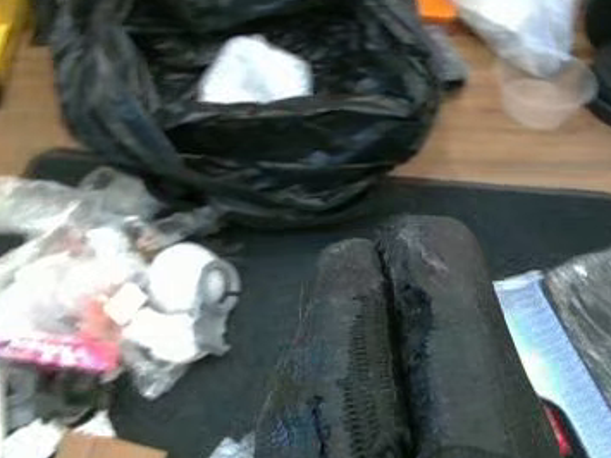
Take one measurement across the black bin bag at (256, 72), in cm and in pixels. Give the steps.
True size ≈ 46.9 cm
Opposite edges: (59, 96), (428, 52)
Apparent size = √((428 − 59)² + (96 − 52)²) = 372 px
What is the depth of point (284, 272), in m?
0.922
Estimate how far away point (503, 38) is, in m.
1.257
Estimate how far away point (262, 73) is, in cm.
100.8
